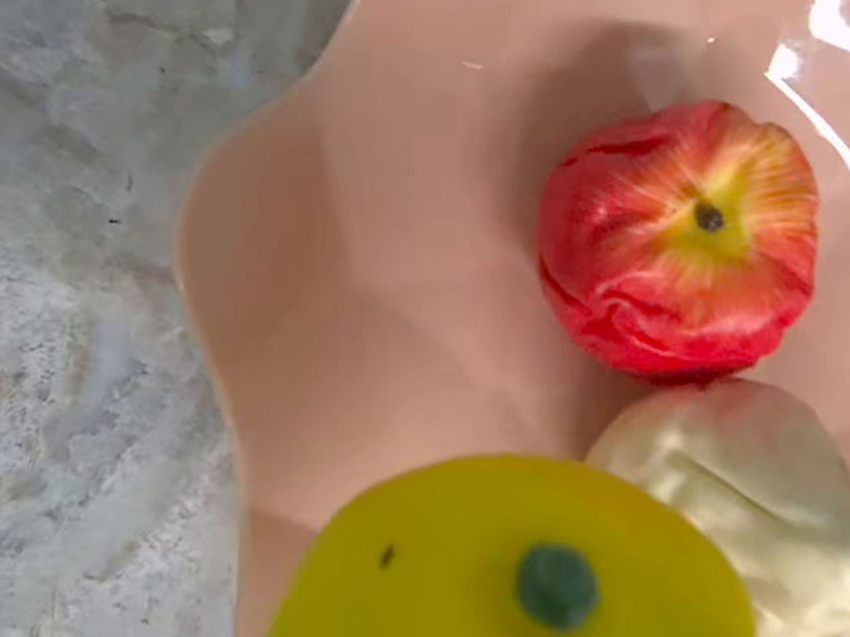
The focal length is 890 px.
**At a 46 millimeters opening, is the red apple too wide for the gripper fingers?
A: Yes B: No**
A

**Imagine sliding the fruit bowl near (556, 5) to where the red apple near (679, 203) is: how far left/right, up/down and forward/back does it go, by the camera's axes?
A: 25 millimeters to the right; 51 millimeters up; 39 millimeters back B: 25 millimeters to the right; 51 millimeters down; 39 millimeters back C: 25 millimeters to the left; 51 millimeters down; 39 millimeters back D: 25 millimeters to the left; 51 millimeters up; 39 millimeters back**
B

